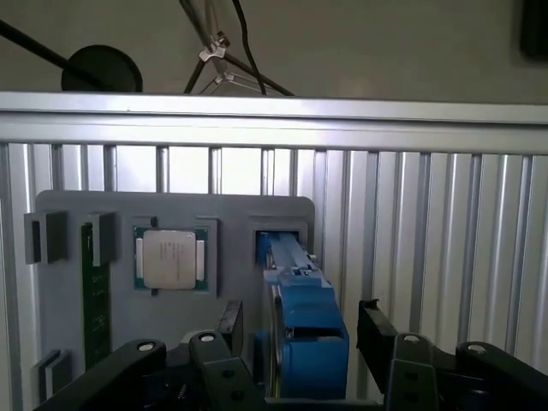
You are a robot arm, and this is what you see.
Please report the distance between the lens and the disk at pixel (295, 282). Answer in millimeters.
approximately 136mm
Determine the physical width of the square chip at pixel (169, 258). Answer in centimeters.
approximately 5.1cm
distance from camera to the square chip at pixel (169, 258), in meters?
approximately 0.242m
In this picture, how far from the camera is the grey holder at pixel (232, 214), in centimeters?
approximately 25.1cm
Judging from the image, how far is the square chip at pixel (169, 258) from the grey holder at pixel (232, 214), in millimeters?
approximately 55mm
